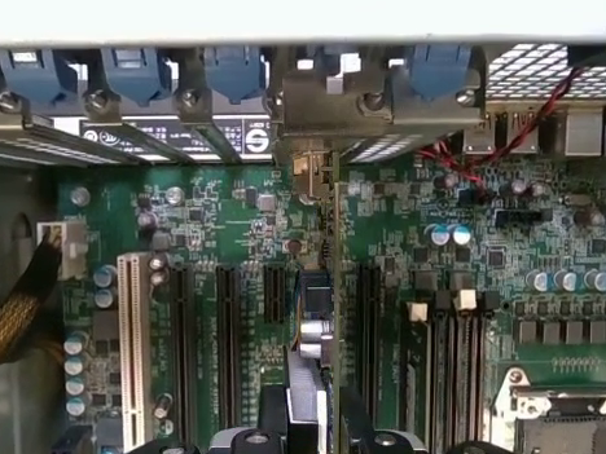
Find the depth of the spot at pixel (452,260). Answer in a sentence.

Relative to the camera, the spot at pixel (452,260) sits at a depth of 9.0 in.

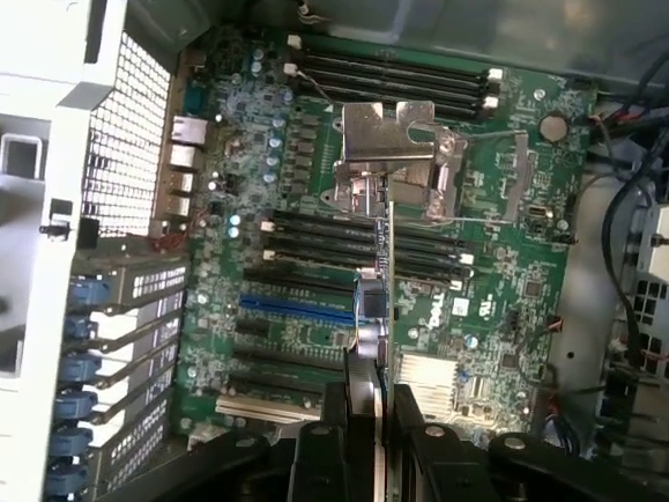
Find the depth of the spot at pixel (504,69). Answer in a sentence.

Relative to the camera, the spot at pixel (504,69) sits at a depth of 13.4 in.

